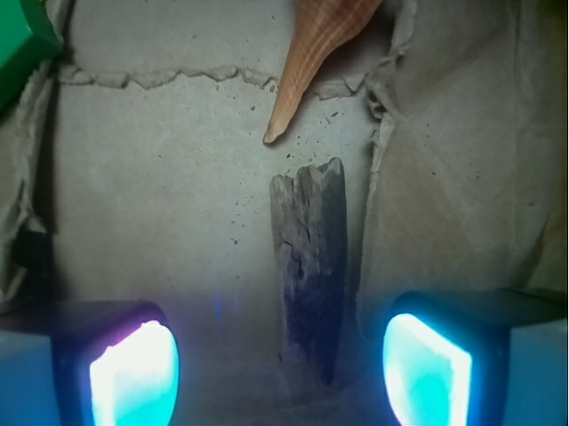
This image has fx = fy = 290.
Has the brown paper located at (161, 177) got more than 7 inches of space between it and the camera?
Answer: No.
What's the camera's distance to the spot at pixel (412, 184)?
Answer: Somewhere near 3.7 inches.
Using depth, how far is the spot at pixel (223, 285) from the spot at pixel (55, 147)?
Answer: Looks like 2.8 inches.
